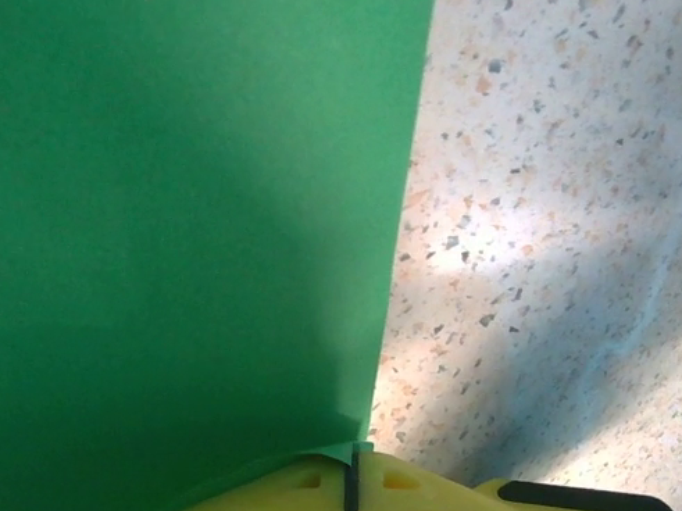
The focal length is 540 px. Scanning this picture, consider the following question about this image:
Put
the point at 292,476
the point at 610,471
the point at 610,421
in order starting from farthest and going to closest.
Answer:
the point at 610,471 > the point at 610,421 > the point at 292,476

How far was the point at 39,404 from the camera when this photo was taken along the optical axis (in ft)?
0.21

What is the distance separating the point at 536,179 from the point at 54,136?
0.287ft

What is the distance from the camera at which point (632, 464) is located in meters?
0.22

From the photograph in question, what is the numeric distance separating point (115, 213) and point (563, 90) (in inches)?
3.29

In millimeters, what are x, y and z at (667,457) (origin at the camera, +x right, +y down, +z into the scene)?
(154, 95, 248)

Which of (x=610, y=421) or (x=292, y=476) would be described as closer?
(x=292, y=476)

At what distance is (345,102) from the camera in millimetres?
76

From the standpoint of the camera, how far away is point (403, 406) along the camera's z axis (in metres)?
0.12

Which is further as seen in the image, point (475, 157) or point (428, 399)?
point (428, 399)

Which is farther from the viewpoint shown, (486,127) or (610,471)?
(610,471)

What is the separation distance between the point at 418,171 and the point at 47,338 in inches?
2.38

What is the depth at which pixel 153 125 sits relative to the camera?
0.203 ft

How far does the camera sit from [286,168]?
74 mm

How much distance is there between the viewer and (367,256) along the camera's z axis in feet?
0.29

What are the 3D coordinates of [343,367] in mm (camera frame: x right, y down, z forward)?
(0, 19, 93)

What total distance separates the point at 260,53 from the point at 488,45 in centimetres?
4.2

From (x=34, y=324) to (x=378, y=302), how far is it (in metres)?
0.05

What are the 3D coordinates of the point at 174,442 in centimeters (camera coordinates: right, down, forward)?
(-2.4, 2.7, 7.6)

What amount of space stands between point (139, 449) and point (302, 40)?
0.192 feet

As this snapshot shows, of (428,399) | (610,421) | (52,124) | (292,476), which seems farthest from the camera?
(610,421)

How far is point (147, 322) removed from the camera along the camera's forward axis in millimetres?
69

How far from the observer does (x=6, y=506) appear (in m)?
0.07
